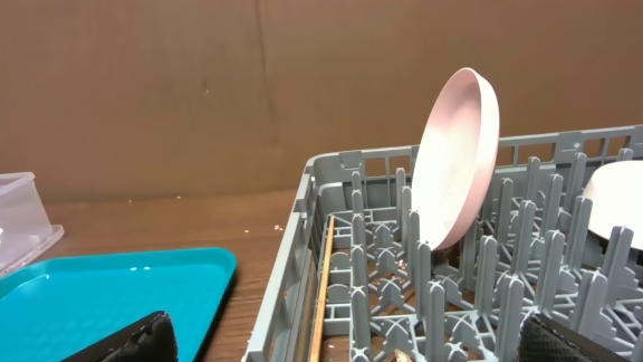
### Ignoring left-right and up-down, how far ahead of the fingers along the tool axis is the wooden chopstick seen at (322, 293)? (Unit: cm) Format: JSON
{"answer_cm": 21.0}

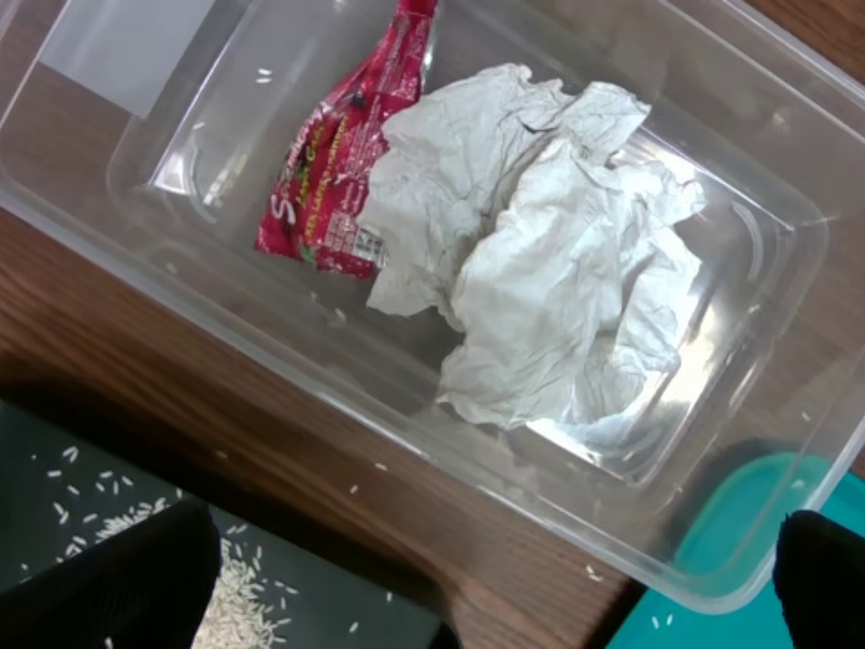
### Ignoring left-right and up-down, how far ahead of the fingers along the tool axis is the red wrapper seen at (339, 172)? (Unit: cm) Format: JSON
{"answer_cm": 19.6}

